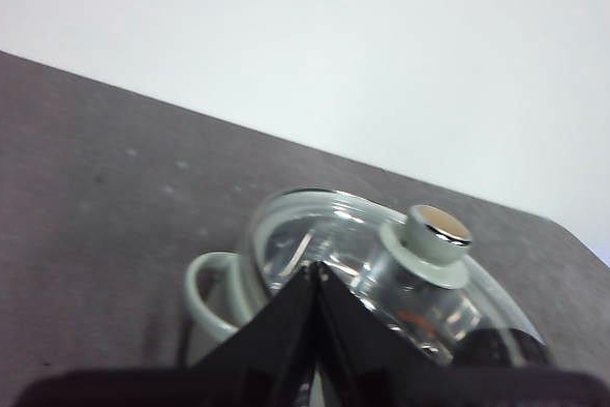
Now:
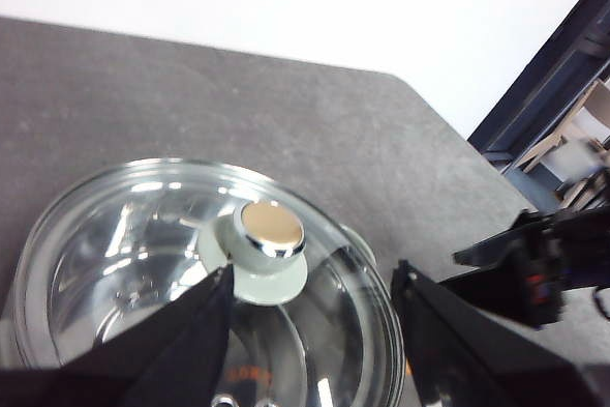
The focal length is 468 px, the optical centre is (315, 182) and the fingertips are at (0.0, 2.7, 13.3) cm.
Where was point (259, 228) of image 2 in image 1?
[433, 221]
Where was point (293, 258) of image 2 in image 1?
[458, 252]
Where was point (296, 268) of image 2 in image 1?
[458, 267]
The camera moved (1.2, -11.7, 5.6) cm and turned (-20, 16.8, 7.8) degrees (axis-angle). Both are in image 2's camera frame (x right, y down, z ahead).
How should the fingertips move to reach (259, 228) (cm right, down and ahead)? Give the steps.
In image 1: (433, 221)
Lens distortion: small
With the camera's turn undone = (433, 221) rotated by (20, -16.8, -7.8) degrees = (287, 48)
Disparity in y = 48 - 228 = -180 px
Pixels from centre = 48 - 182 = -134 px
Depth = (focal length * move down - pixels from centre * move ahead) / disparity = (468 * (-11.7) - (-134) * 5.6) / (-180) = (-5475.6 - (-750.4)) / (-180) = -4725.2 / (-180) = 26.3 cm
Right of the camera = (x - centre x) * depth / focal length = (259 - 315) * 26.3 / 468 = -3.1 cm
Down from the camera = (y - centre y) * depth / focal length = (228 - 182) * 26.3 / 468 = 2.6 cm
From the fingertips = (right, down, depth) - fingertips = (-3.1, 2.6, 26.3) - (0.0, 2.7, 13.3) = (-3.1, -0.1, 13.0) cm
If I closed now, would that point be between the fingertips? no
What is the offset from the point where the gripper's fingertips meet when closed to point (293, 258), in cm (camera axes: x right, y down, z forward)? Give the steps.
In image 1: (458, 252)
Lens distortion: small
With the camera's turn undone = (458, 252) rotated by (20, -16.8, -7.8) degrees = (313, 76)
Disparity in y = 76 - 258 = -182 px
Pixels from centre = 76 - 182 = -106 px
Depth = (focal length * move down - pixels from centre * move ahead) / disparity = (468 * (-11.7) - (-106) * 5.6) / (-182) = (-5475.6 - (-593.6)) / (-182) = -4882 / (-182) = 26.8 cm
Right of the camera = (x - centre x) * depth / focal length = (293 - 315) * 26.8 / 468 = -1.3 cm
Down from the camera = (y - centre y) * depth / focal length = (258 - 182) * 26.8 / 468 = 4.4 cm
From the fingertips = (right, down, depth) - fingertips = (-1.3, 4.4, 26.8) - (0.0, 2.7, 13.3) = (-1.3, 1.7, 13.5) cm
If I closed now, would that point be between the fingertips? no
